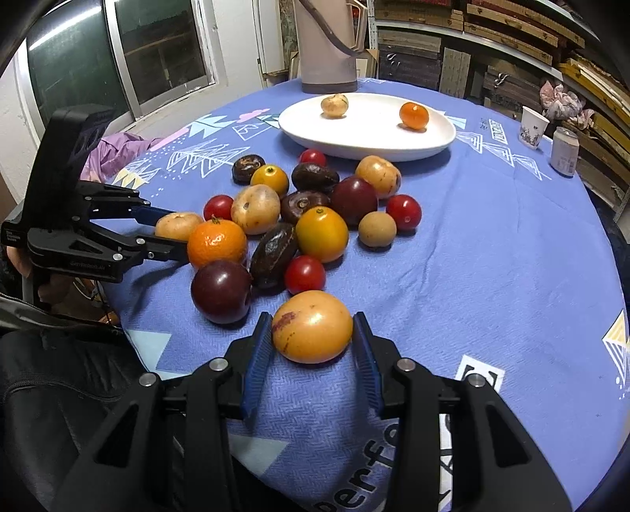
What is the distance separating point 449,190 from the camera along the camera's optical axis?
226mm

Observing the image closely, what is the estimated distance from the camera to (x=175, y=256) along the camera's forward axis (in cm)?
17.1

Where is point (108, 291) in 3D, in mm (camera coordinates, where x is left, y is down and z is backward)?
(204, 32, -179)

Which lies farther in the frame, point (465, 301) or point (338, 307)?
point (465, 301)

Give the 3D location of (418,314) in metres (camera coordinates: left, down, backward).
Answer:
(-0.070, 0.036, -0.145)

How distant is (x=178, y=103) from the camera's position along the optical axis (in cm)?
102.8

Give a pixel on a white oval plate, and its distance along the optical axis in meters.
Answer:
[365,133], 0.309 meters

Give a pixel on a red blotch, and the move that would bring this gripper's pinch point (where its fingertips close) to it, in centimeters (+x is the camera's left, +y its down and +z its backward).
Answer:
[284, 321], offset (1.4, -0.7, 1.8)

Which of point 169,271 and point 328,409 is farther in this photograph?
point 169,271

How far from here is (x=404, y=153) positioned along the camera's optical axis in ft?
0.731

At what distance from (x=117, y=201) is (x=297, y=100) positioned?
0.497 metres

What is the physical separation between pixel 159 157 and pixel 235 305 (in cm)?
40.4

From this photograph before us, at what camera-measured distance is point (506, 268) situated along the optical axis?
0.157 meters

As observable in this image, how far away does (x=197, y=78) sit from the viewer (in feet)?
3.534

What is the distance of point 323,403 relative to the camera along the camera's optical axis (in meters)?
0.113

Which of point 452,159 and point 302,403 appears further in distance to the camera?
point 452,159

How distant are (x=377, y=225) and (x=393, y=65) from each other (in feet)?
5.077

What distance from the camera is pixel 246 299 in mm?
138

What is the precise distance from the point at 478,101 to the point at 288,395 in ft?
5.990
